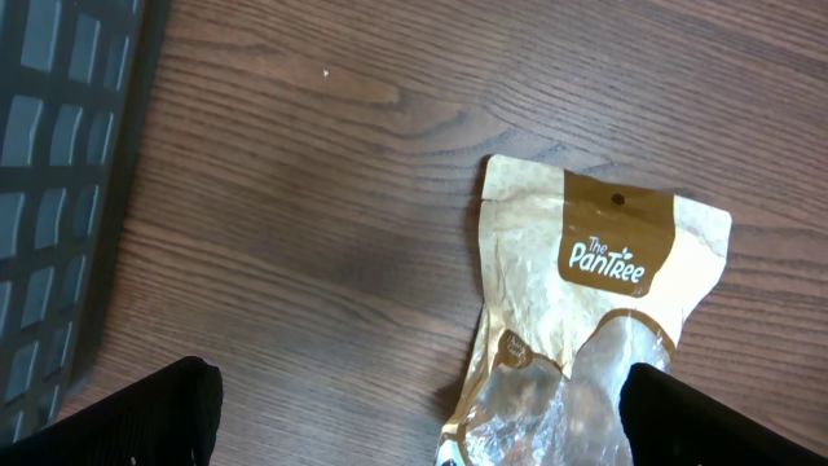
[INFO] gripper tip distance to the bag at <608, 322>: 18.1 cm.
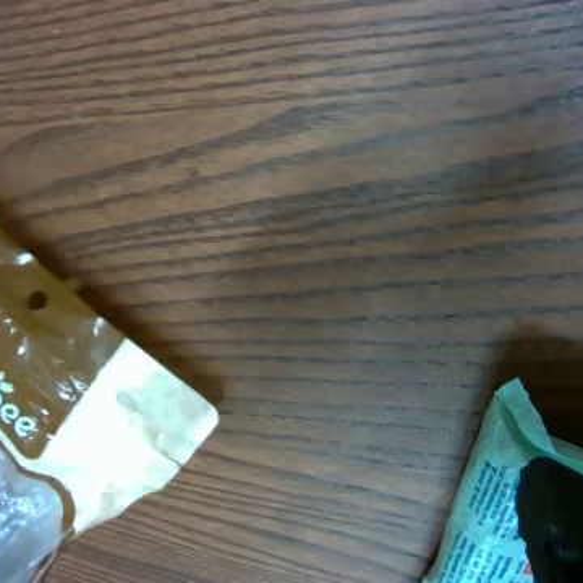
[INFO] gripper tip distance to the teal packet at <486, 515>: 8.5 cm.
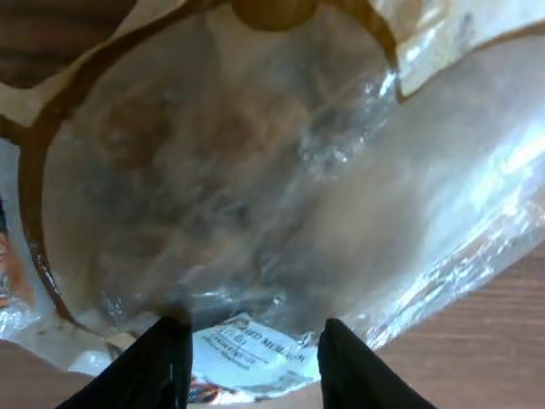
[INFO] gripper tip distance to the bag at <273, 170>: 4.3 cm.
